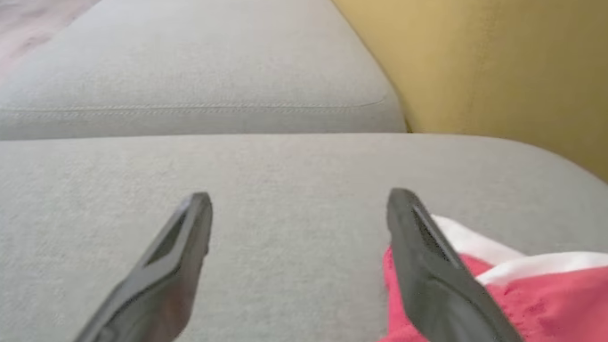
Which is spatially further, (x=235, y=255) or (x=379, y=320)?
(x=235, y=255)

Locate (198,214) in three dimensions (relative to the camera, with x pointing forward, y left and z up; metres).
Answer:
(0.098, 0.024, -0.010)

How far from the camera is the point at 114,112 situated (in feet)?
1.709

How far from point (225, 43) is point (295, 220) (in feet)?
1.395

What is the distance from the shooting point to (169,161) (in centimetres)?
34.2

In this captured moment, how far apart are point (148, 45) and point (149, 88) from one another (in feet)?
0.363

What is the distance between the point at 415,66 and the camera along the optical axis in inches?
24.75

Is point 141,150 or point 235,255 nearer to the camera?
point 235,255

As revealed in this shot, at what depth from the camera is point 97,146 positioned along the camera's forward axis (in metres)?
0.370

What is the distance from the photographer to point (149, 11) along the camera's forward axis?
771mm

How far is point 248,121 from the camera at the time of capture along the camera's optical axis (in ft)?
1.762

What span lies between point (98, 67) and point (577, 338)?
59.0cm

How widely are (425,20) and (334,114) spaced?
7.50 inches

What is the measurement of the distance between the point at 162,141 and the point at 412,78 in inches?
15.50

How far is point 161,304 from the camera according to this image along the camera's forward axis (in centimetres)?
7.5

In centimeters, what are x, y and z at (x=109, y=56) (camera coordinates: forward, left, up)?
(59.2, 26.6, 15.7)

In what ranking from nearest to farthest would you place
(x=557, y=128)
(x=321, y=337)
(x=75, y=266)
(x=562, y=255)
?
1. (x=562, y=255)
2. (x=321, y=337)
3. (x=75, y=266)
4. (x=557, y=128)

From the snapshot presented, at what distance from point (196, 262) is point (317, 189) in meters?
0.227

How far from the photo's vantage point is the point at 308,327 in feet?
0.696

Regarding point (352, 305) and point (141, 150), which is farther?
point (141, 150)

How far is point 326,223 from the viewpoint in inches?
11.05

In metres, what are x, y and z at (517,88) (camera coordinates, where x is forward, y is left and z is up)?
(0.513, -0.248, 0.096)

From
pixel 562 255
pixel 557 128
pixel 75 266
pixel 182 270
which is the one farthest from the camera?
pixel 557 128
